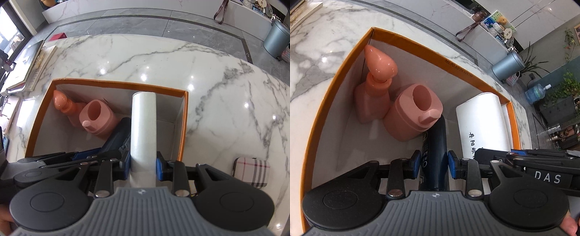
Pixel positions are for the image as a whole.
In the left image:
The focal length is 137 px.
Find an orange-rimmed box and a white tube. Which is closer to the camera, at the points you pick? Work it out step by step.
Orange-rimmed box: at (118, 83), depth ≈ 17.7 cm
White tube: at (144, 131), depth ≈ 12.3 cm
Comparison: 12.3 < 17.7
Closer to the camera: white tube
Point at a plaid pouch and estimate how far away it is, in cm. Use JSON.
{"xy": [252, 171], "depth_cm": 19.2}
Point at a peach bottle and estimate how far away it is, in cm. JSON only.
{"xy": [62, 105], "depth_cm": 18.9}
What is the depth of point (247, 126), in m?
0.24
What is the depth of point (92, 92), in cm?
20.5
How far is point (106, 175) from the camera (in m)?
0.07
